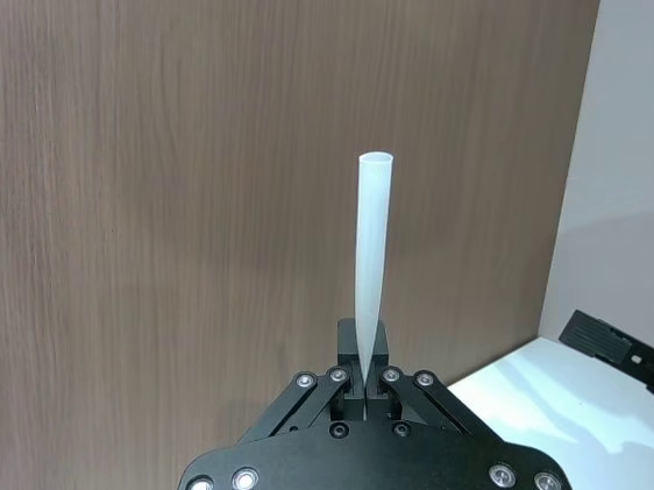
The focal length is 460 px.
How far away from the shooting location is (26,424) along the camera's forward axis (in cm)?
29.7

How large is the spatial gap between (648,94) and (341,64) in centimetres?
43.2

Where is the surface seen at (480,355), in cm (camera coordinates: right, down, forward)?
(22.7, 16.3, 67.6)

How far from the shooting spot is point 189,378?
0.364 m

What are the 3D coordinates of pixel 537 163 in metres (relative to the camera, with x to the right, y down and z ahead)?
(0.290, -0.113, 0.616)

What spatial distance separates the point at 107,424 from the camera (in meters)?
0.332

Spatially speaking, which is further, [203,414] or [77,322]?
[203,414]

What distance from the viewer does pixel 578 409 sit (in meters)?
0.620

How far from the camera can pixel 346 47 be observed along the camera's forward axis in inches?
14.55

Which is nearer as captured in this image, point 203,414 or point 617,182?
point 203,414

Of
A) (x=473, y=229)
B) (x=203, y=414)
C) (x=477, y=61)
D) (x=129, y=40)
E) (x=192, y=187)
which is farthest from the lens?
(x=473, y=229)

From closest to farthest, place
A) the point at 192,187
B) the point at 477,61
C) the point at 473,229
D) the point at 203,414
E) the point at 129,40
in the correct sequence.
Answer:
the point at 129,40 → the point at 192,187 → the point at 203,414 → the point at 477,61 → the point at 473,229

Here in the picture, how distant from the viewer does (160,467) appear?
0.370 meters

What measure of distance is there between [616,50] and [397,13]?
14.36 inches

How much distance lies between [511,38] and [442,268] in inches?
10.85

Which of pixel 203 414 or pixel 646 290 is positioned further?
pixel 646 290

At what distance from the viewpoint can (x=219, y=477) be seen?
4.71 inches

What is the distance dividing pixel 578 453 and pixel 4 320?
587 millimetres

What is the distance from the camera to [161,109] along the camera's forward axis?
29.8 cm

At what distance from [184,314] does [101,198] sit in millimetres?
105

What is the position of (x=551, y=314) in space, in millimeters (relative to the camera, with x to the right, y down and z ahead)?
(375, 117, 755)

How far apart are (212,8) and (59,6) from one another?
0.295ft

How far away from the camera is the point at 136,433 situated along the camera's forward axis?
0.349m
